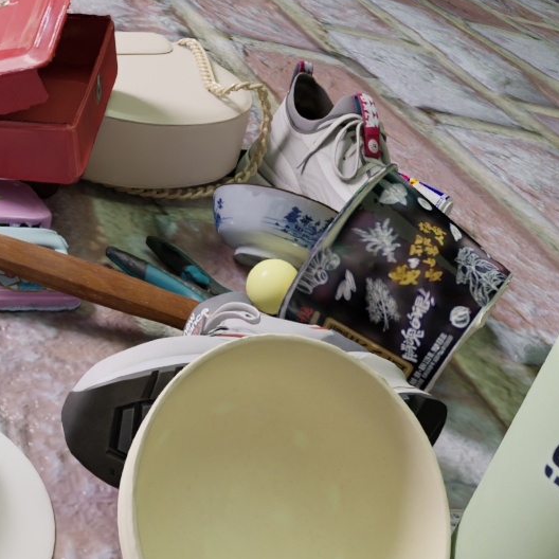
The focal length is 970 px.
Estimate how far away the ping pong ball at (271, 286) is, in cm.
70.1
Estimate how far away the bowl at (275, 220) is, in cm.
74.1
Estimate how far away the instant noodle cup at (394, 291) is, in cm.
65.9
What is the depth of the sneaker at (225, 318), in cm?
54.6
